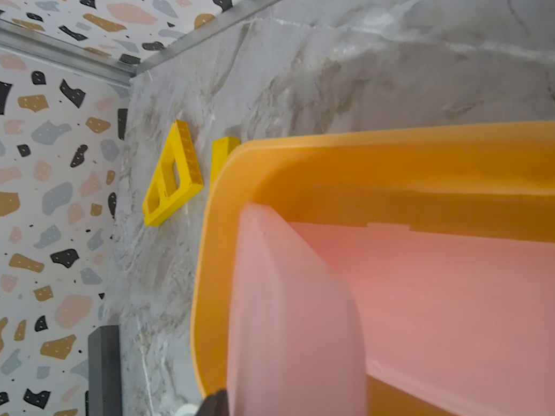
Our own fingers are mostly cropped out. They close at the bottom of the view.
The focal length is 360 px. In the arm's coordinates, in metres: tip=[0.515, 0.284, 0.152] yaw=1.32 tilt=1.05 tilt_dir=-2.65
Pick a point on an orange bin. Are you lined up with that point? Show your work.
Orange bin: pixel (507, 199)
Where the gripper would land, going straight down: (461, 366)
Offset right in the image ≈ 0.025 m
Offset up in the image ≈ 0.068 m
Image right, in the arm's axes = (cos(yaw), sin(yaw)) = (cos(1.32), sin(1.32)) = (0.248, 0.969)
Image up, in the arm's axes = (-sin(yaw), cos(yaw)) = (-0.969, 0.248)
Move = offset right × image right + offset up × image up = 0.025 × (0.248, 0.969) + 0.068 × (-0.969, 0.248) = (-0.060, 0.041) m
Goal = tip + move = (0.515, 0.284) + (-0.060, 0.041) = (0.455, 0.325) m
Distance to move = √((-0.060)² + 0.041²) = 0.073 m
Lined up (within 0.02 m)? 0.073 ≥ 0.02, so no
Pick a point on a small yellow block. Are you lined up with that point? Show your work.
Small yellow block: pixel (167, 197)
Where the gripper would land, going straight down: (461, 366)
Offset right in the image ≈ -0.326 m
Offset up in the image ≈ 0.134 m
Image right, in the arm's axes = (cos(yaw), sin(yaw)) = (cos(1.32), sin(1.32)) = (0.248, 0.969)
Image up, in the arm's axes = (-sin(yaw), cos(yaw)) = (-0.969, 0.248)
Move = offset right × image right + offset up × image up = -0.326 × (0.248, 0.969) + 0.134 × (-0.969, 0.248) = (-0.211, -0.283) m
Goal = tip + move = (0.515, 0.284) + (-0.211, -0.283) = (0.304, 0.001) m
Distance to move = √((-0.211)² + (-0.283)²) = 0.353 m
Lined up (within 0.02 m)? 0.353 ≥ 0.02, so no
